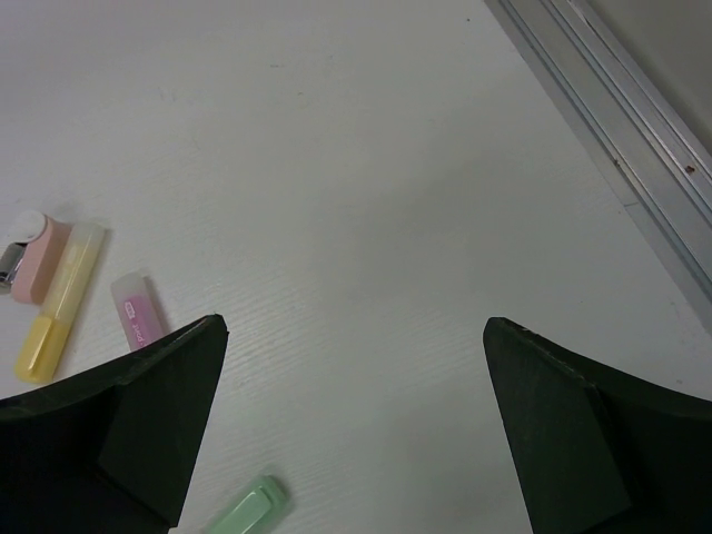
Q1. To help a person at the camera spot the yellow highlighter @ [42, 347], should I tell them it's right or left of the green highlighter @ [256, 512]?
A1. Left.

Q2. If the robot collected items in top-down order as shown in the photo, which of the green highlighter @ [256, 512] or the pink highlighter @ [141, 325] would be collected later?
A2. The green highlighter.

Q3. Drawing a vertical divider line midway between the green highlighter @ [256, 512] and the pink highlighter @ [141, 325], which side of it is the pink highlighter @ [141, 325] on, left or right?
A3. Left.

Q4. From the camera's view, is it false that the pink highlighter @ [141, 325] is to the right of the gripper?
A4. Yes.

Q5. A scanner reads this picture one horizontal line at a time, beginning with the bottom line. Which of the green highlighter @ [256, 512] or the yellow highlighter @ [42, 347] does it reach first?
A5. The green highlighter.

